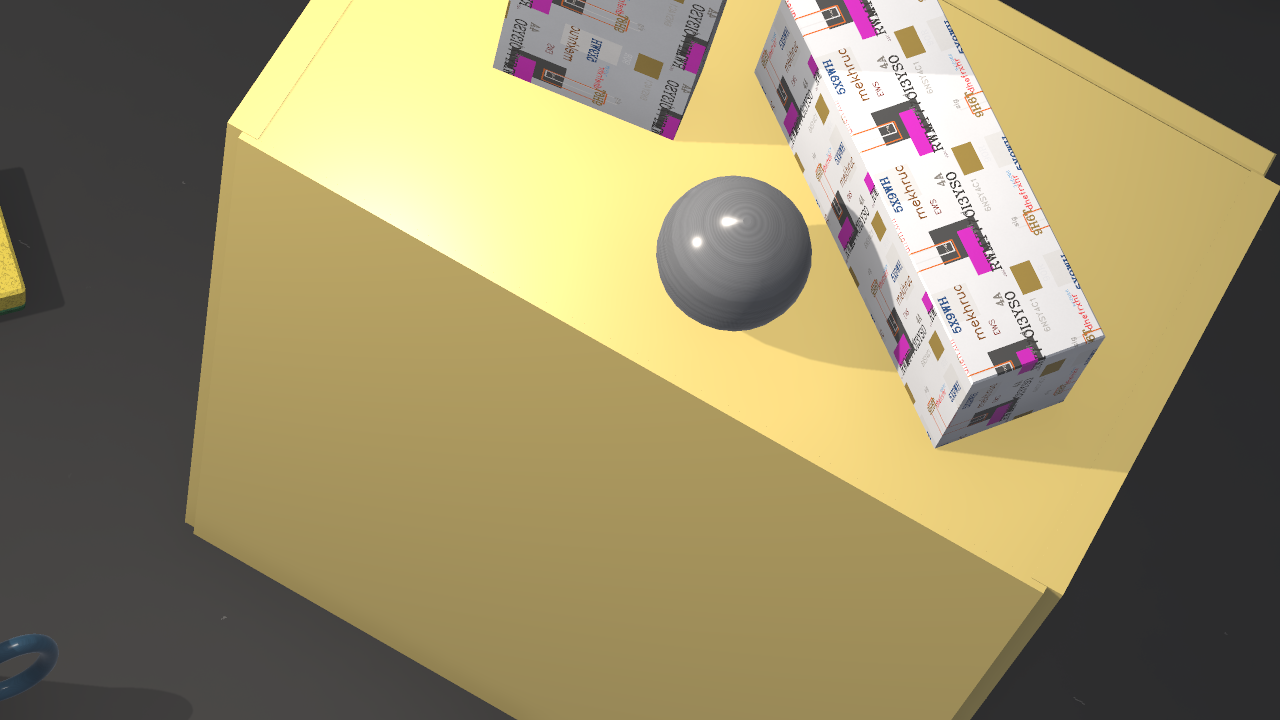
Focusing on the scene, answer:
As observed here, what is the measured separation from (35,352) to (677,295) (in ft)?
2.090

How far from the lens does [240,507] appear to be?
208.6cm

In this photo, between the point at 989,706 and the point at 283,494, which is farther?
the point at 989,706

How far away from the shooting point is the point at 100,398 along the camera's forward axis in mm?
2182

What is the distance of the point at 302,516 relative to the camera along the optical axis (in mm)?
2049

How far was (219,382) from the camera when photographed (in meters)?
1.949

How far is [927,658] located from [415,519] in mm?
310

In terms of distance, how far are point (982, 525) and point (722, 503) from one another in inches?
5.45

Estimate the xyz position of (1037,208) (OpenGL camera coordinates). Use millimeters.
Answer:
(169, 64, -1654)

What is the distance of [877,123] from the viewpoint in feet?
5.441

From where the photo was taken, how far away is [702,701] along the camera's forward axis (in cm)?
197.9

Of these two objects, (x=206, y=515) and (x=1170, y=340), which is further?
(x=206, y=515)

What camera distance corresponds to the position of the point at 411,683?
2144mm

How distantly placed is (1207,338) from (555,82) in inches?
27.41

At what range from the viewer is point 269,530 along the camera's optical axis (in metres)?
2.093

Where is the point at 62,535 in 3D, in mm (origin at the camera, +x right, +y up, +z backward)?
(-318, -97, -2148)

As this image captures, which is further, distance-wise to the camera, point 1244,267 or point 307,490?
point 1244,267

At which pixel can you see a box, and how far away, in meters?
(928, 210), 1.646 meters
